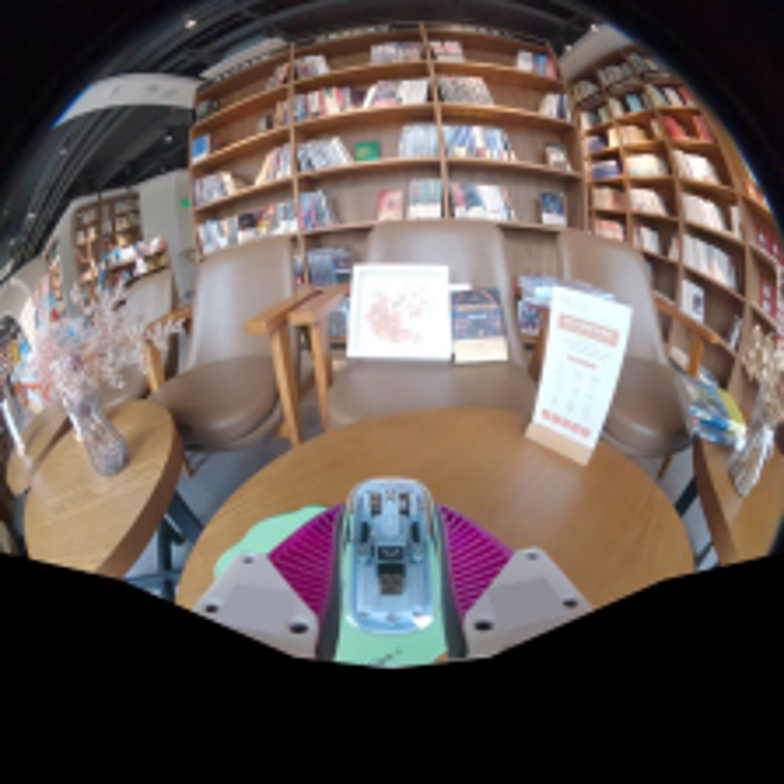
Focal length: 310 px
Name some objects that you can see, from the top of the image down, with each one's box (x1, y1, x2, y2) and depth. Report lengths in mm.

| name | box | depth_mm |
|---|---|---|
| book | [354, 140, 382, 161] | 1475 |
| book | [378, 189, 402, 220] | 1721 |
| book | [539, 192, 567, 224] | 1458 |
| brown leather chair | [290, 220, 536, 427] | 749 |
| brown leather chair | [556, 231, 690, 458] | 572 |
| brown leather chair | [147, 238, 308, 452] | 826 |
| white framed picture | [346, 262, 452, 360] | 889 |
| brown leather chair | [102, 270, 178, 410] | 1010 |
| book | [452, 287, 508, 364] | 848 |
| round wooden side table | [175, 410, 693, 609] | 268 |

